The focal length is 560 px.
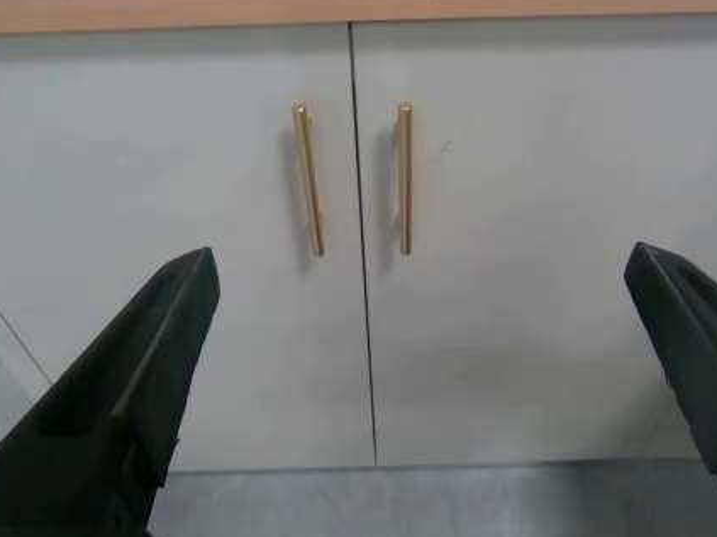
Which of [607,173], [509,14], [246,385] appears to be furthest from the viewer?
[246,385]

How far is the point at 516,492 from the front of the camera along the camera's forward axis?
2.746 feet

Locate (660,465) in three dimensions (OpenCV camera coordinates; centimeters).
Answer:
(48.5, 31.6, 85.3)

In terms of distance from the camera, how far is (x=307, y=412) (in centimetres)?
78.9

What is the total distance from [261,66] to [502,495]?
27.80 inches

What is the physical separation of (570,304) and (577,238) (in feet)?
0.337

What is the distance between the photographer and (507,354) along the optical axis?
2.305 feet

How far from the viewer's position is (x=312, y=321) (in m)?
0.658

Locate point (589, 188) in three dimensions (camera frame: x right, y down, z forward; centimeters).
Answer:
(22.1, -7.7, 52.4)

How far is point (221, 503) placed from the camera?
0.847 m

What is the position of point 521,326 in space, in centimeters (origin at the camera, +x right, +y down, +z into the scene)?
(19.7, 7.0, 66.2)

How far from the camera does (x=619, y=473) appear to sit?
84.7cm

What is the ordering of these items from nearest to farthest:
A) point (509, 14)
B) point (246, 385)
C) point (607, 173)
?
point (509, 14) → point (607, 173) → point (246, 385)

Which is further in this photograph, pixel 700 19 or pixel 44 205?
pixel 44 205

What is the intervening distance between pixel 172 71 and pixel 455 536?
716 millimetres

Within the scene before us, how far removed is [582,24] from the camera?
1.376ft

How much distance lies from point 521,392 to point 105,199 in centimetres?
56.9

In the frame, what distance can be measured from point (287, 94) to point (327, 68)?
41mm

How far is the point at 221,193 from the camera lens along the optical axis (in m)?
0.534

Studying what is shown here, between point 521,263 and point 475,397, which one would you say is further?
point 475,397

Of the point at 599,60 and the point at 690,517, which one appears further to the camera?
the point at 690,517

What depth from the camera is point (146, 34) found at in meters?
0.435

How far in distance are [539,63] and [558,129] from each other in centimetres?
6.6
